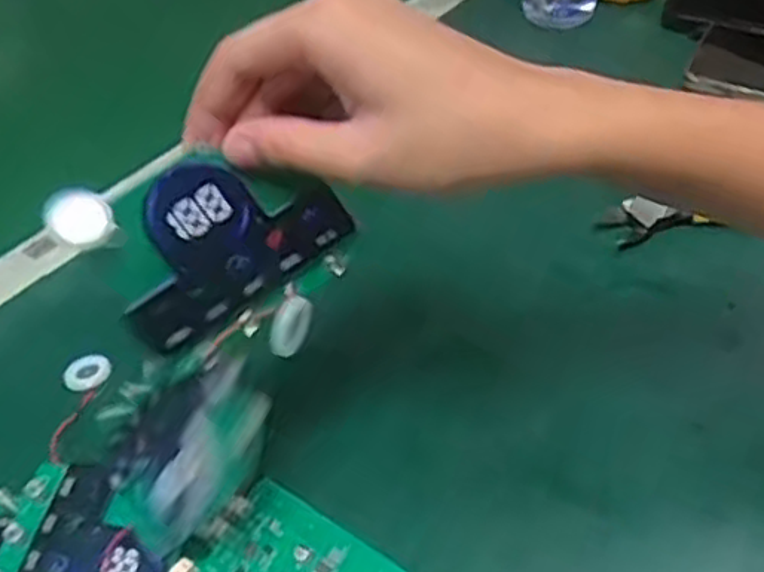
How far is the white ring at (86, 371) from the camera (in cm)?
42.6
